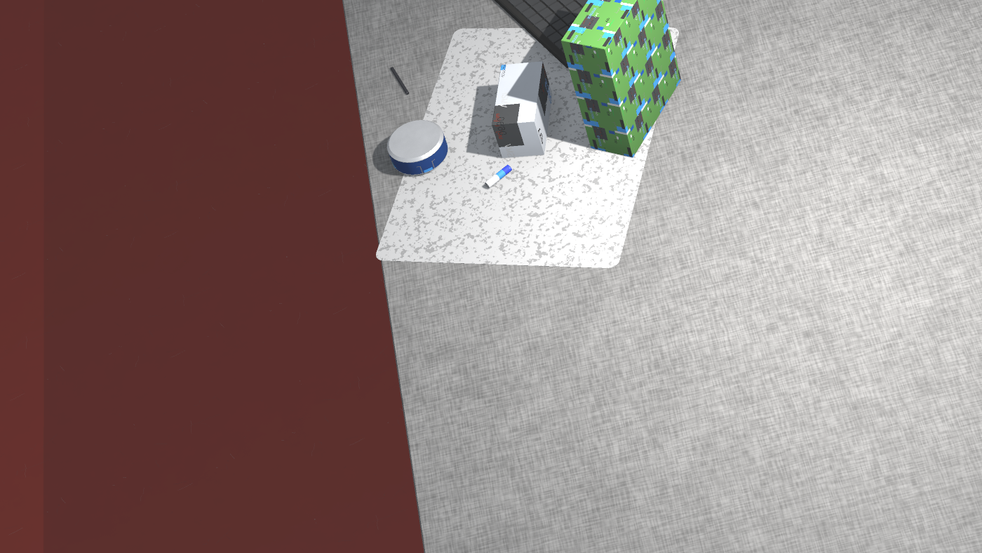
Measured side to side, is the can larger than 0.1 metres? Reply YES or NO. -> NO
